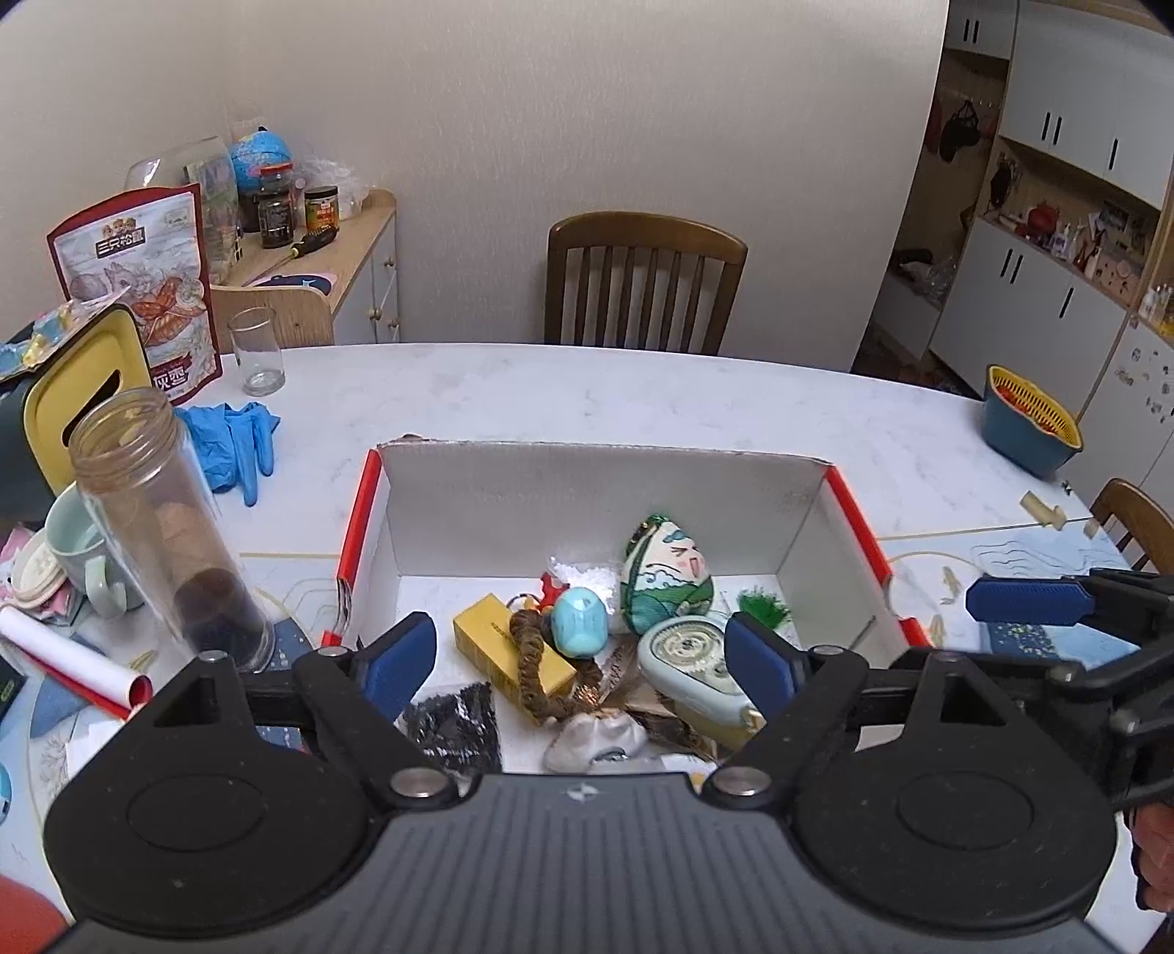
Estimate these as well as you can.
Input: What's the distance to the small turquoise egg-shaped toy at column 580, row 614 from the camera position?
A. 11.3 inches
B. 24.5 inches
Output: A. 11.3 inches
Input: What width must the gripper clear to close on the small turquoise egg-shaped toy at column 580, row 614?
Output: 1.2 inches.
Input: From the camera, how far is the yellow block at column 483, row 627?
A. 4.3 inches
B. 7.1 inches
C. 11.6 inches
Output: C. 11.6 inches
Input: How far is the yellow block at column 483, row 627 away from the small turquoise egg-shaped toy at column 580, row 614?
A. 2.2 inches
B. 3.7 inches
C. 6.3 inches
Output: A. 2.2 inches
